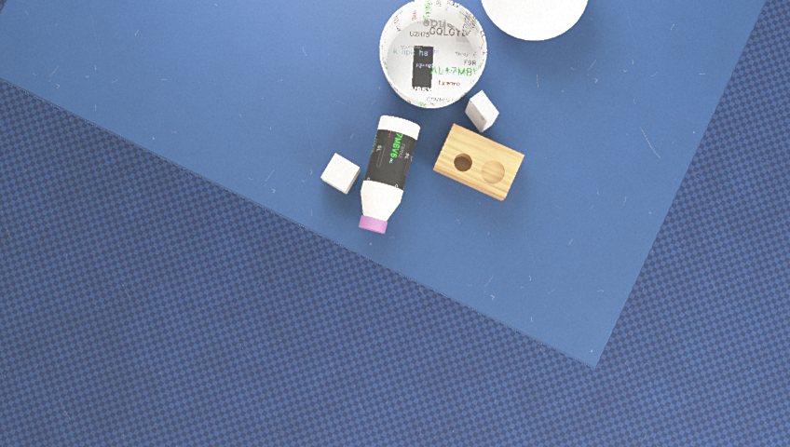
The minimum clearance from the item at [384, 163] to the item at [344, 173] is 0.8cm.
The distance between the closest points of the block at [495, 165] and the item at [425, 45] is 2.3cm.
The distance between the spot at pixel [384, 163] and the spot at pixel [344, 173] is 4.8cm.
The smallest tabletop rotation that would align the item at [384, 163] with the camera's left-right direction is 75 degrees.
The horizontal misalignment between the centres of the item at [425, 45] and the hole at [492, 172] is 14.6cm.
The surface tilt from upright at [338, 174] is 90 degrees.
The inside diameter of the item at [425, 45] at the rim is 11.4cm.
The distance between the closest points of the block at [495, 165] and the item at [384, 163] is 2.7cm.
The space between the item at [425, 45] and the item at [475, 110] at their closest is 1.0cm.
